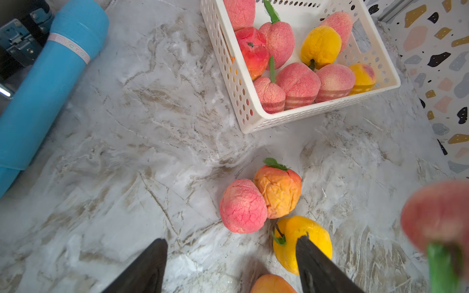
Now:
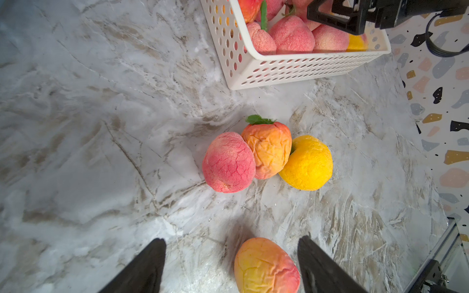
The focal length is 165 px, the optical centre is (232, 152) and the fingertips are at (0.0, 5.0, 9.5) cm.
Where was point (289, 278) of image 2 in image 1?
out of view
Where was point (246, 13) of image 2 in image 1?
[255, 71]
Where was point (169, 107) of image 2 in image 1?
[191, 155]
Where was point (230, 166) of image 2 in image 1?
[244, 215]
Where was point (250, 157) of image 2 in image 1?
[261, 205]
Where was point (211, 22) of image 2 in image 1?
[226, 77]
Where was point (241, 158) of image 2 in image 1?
[253, 207]
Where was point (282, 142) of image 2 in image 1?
[291, 190]
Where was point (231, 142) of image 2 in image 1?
[244, 192]
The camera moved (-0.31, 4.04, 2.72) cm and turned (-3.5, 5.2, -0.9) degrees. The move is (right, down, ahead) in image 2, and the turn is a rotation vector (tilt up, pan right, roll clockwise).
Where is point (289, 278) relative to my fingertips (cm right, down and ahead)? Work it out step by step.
In image 1: out of view, so can't triangulate
Estimated depth ≈ 16.0 cm
Right of the camera ≈ 5.6 cm
Down from the camera ≈ 11.4 cm
Offset = (right, down, depth) - fingertips = (5.6, 11.4, 16.0) - (0.0, 5.0, 9.5) = (5.6, 6.4, 6.5) cm
Between the fingers? no
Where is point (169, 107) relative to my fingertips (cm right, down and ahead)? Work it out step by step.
In image 1: (191, 155)
Lens distortion: small, but non-square pixels can throw off triangulation
Estimated depth ≈ 20.5 cm
Right of the camera ≈ -7.8 cm
Down from the camera ≈ -5.2 cm
Offset = (right, down, depth) - fingertips = (-7.8, -5.2, 20.5) - (0.0, 5.0, 9.5) = (-7.8, -10.2, 11.0) cm
Between the fingers? no
